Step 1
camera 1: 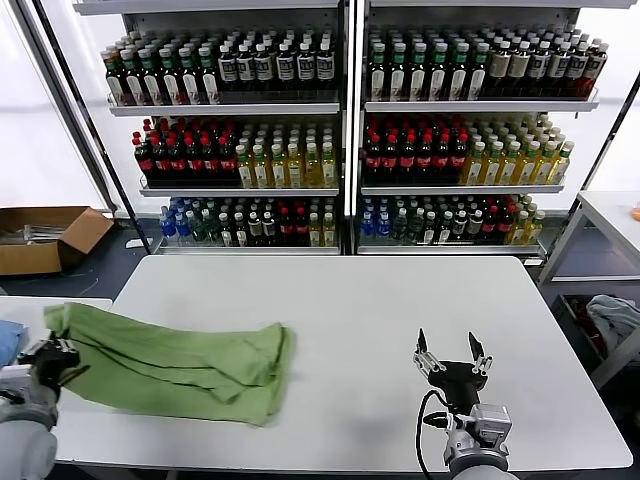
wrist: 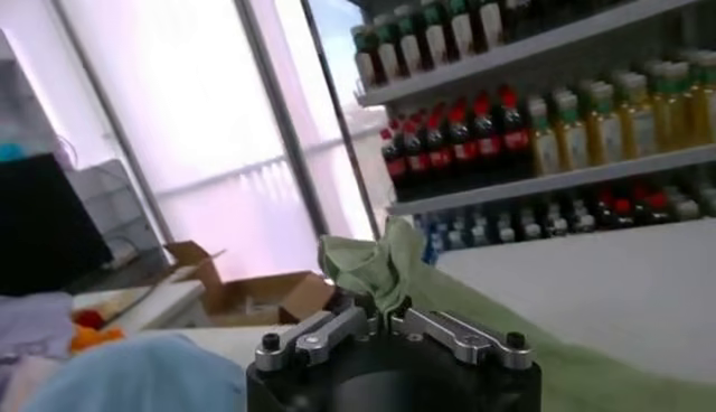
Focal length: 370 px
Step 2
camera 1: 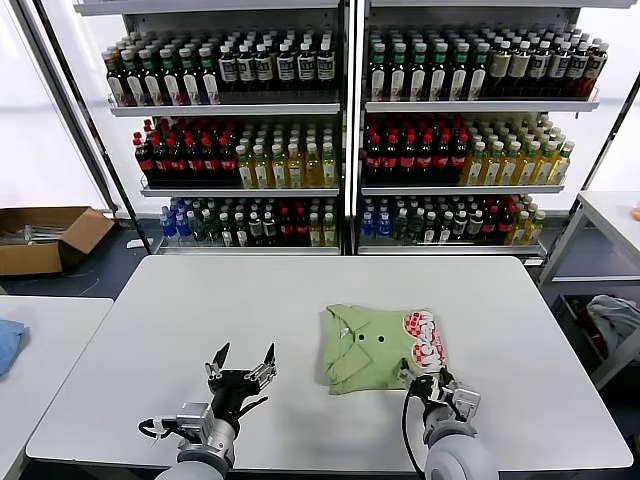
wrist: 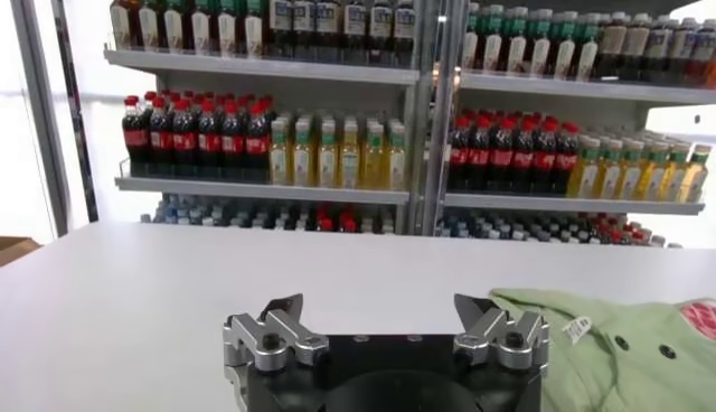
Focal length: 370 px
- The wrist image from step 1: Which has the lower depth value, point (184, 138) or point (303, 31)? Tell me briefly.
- Looks like point (303, 31).
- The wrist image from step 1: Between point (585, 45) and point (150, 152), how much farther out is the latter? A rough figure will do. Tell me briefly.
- I'd say 1.3 m.
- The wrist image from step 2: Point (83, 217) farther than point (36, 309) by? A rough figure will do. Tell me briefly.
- Something like 1.5 m.
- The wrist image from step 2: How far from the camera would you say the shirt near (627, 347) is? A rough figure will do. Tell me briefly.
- Close to 0.4 m.
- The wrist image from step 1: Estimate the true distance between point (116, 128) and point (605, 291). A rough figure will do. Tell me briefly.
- About 2.9 m.
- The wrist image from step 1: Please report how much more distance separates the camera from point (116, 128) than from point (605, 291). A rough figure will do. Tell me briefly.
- The gap is 2.1 m.
